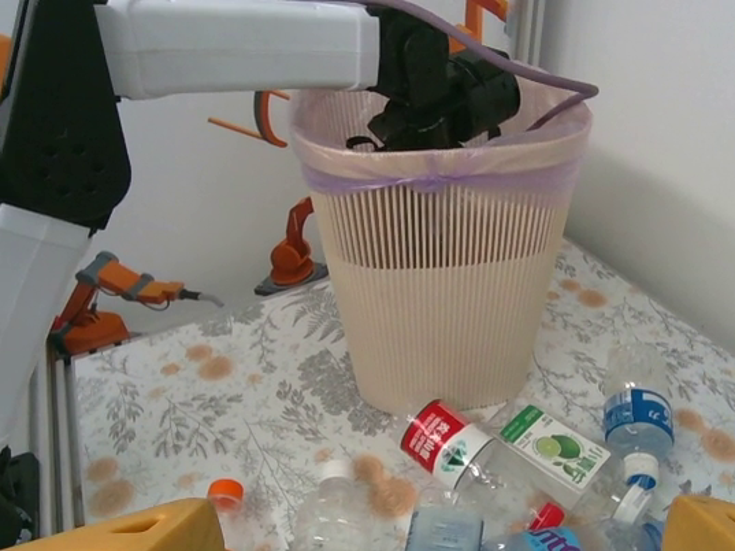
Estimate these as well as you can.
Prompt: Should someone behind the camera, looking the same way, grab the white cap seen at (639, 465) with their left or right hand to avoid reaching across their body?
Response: right

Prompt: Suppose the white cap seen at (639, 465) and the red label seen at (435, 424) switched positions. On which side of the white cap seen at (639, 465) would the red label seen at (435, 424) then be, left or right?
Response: right

